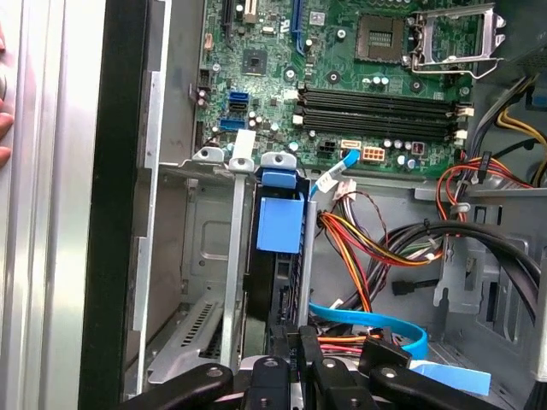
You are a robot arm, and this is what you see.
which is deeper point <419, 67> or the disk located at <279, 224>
Point <419, 67>, I'd say.
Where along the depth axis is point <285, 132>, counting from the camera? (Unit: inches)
12.1 in.
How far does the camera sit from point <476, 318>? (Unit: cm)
27.2 cm or so.
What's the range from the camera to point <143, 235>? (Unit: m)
I'd estimate 0.159 m.
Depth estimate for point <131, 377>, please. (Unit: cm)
16.0 cm, roughly.
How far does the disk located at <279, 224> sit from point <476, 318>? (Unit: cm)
Straight line: 20.9 cm.
